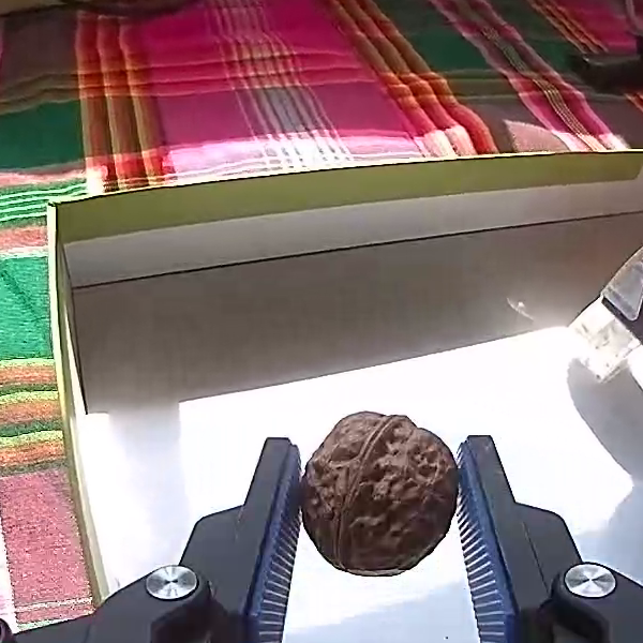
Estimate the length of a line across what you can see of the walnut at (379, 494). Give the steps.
Real size ≈ 2.9 cm
Edge pixels: (375, 577), (383, 413)
Size in pixels = √((383 − 375)² + (577 − 413)²) = 164 px
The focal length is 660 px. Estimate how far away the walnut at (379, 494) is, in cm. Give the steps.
Depth = focal length × real size ÷ size in pixels = 660 × 2.9 ÷ 164 = 11.7 cm
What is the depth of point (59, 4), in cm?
27.6
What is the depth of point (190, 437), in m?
0.160
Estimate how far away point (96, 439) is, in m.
0.153
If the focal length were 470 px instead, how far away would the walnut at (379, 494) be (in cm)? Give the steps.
Depth = focal length × real size ÷ size in pixels = 470 × 2.9 ÷ 164 = 8.3 cm
